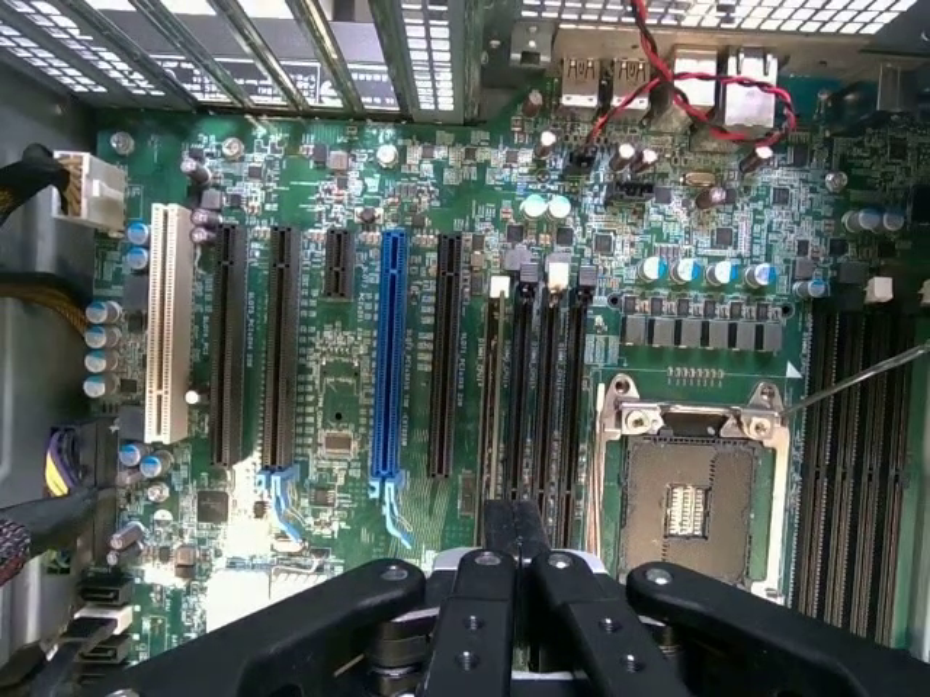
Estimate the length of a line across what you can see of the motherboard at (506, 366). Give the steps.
Physical size ≈ 28.9 cm
Edges: (91, 376), (882, 357)
Apparent size = sqrt((882 - 91)^2 + (376 - 357)^2) = 791 px
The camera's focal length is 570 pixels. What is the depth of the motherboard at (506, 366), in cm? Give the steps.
Depth = focal length * physical size / apparent size = 570 * 28.9 / 791 = 20.8 cm
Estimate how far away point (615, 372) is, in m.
0.213
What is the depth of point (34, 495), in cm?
19.4
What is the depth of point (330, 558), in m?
0.214
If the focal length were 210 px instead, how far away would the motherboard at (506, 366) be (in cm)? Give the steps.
Depth = focal length * physical size / apparent size = 210 * 28.9 / 791 = 7.7 cm
